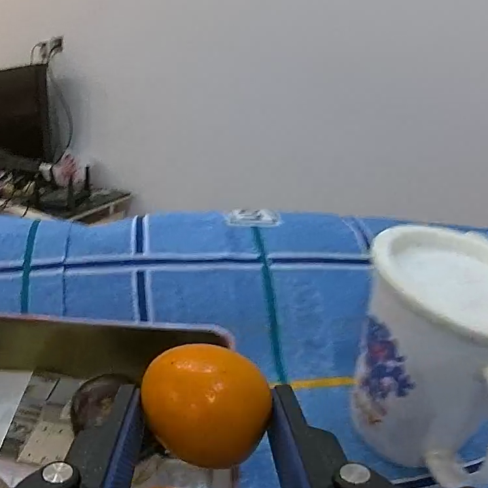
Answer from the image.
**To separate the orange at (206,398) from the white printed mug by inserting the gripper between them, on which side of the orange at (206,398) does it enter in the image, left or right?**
right

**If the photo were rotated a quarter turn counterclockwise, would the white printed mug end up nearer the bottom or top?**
top

